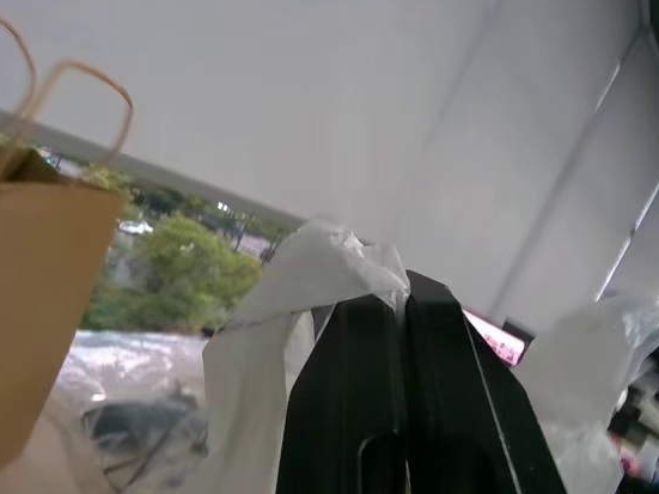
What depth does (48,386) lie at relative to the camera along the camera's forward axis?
15.96 inches

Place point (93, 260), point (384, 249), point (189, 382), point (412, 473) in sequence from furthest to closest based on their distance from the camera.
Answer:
point (189, 382) > point (93, 260) > point (384, 249) > point (412, 473)

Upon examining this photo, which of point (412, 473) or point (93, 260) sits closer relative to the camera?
point (412, 473)

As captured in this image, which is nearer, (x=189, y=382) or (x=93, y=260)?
(x=93, y=260)

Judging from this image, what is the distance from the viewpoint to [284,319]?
4.32 inches

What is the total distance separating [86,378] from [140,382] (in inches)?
2.28

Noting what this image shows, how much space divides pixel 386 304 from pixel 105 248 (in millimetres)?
372

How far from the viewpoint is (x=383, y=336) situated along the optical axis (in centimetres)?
7.1

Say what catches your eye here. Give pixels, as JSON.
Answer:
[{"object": "brown paper bag", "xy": [16, 308]}]

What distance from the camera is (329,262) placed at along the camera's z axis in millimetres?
98

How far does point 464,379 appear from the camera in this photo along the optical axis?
0.063 metres

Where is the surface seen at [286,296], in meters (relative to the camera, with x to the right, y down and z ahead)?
(-0.010, 0.011, 0.108)

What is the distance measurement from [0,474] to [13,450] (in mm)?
19

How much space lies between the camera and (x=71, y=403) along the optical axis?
0.469 m

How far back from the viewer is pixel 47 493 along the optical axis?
390mm

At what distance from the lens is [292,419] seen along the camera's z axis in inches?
2.51

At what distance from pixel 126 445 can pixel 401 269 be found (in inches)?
17.90

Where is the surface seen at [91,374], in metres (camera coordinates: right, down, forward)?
(-0.248, 0.134, 0.491)
